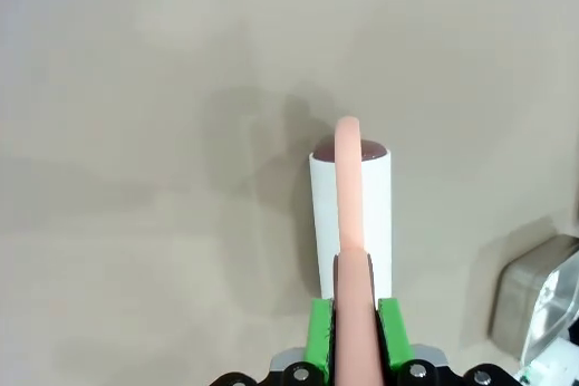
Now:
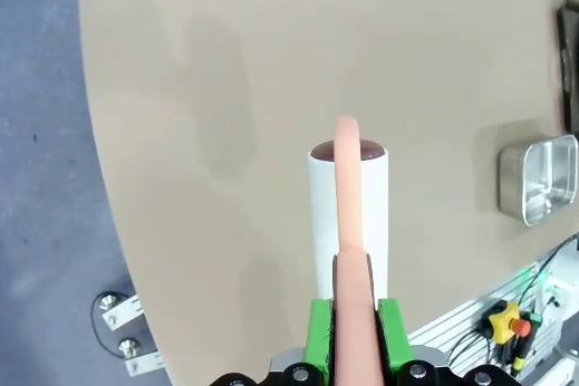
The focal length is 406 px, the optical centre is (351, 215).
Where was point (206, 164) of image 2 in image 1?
[24, 375]
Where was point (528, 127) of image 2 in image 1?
[540, 228]
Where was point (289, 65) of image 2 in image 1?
[153, 192]
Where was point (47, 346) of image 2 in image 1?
out of view
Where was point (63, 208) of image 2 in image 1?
out of view
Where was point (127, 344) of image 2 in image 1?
hidden
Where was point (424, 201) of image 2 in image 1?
hidden
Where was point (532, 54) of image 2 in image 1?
[565, 124]
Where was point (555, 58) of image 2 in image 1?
out of view
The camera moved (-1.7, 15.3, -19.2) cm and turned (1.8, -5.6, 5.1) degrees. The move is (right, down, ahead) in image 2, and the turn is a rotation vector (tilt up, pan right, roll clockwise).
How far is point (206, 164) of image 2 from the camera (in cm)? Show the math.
In image 1: (24, 375)
Lens distortion: too large to triangulate
Depth ≈ 35.9 cm
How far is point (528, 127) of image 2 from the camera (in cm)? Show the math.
In image 1: (540, 228)
Lens distortion: too large to triangulate
Depth ≈ 63.2 cm
